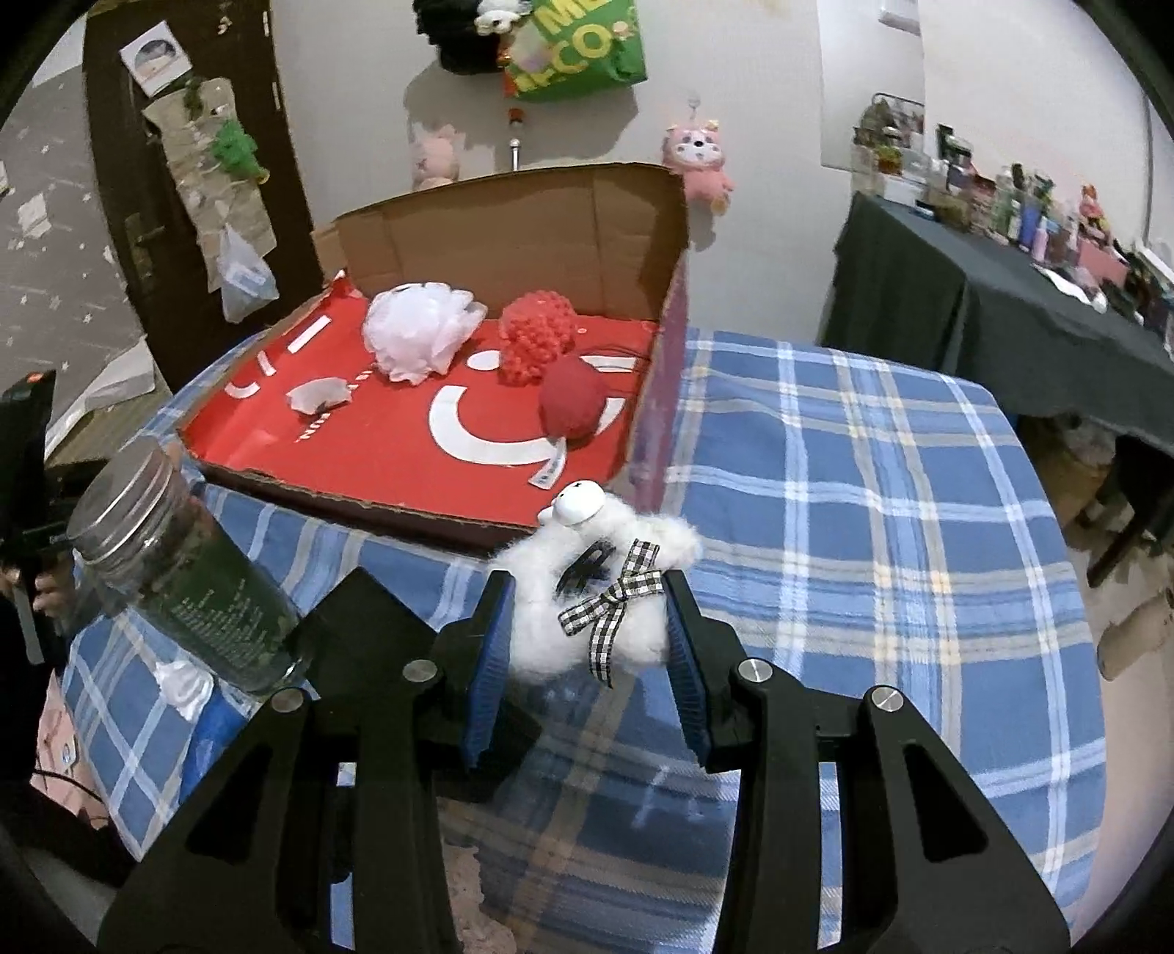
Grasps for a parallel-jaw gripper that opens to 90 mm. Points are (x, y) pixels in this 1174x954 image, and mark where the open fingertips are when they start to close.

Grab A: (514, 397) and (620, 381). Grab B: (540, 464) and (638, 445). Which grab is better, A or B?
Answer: A

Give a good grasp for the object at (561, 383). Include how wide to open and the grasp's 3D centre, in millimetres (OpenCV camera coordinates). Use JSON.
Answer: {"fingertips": [[532, 425], [610, 400]], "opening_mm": 52, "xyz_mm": [-7, -34, 278]}

